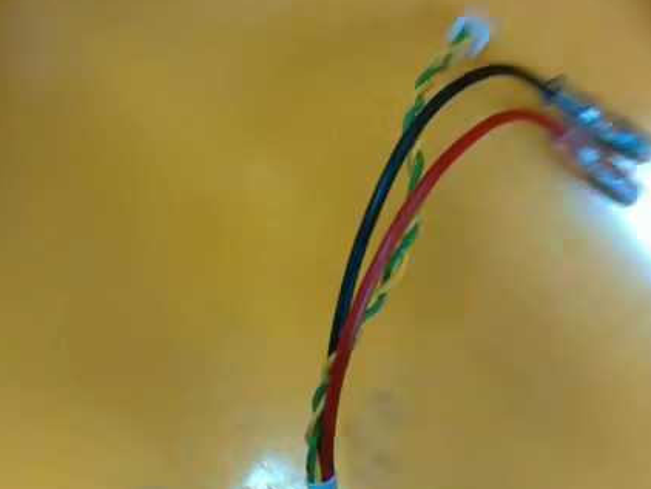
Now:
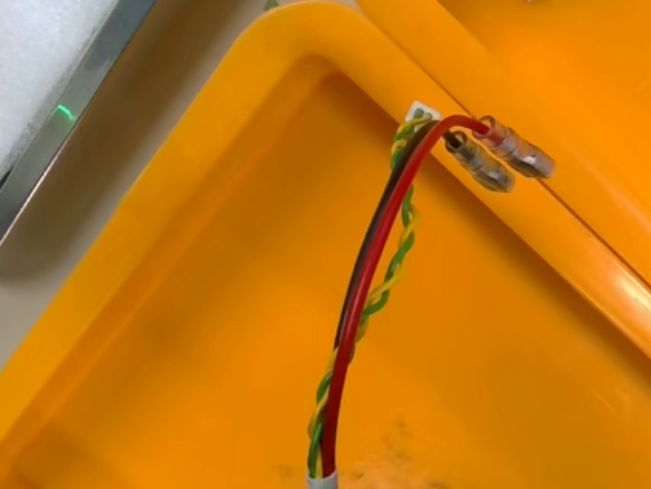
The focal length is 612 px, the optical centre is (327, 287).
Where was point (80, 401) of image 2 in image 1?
out of view
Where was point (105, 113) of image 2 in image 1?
out of view
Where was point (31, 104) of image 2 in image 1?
out of view
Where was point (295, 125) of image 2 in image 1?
out of view
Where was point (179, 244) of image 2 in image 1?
out of view
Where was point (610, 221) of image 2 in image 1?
out of view
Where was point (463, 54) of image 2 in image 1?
out of view
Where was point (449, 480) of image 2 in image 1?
out of view
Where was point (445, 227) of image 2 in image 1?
out of view
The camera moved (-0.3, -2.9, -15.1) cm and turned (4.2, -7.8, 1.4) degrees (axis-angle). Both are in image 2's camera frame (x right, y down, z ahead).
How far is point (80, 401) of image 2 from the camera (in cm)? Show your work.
Same point in image 1: out of view, so can't triangulate
Estimated depth ~ 29.7 cm
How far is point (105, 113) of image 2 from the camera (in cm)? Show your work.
Same point in image 1: out of view, so can't triangulate
Estimated depth ~ 25.0 cm
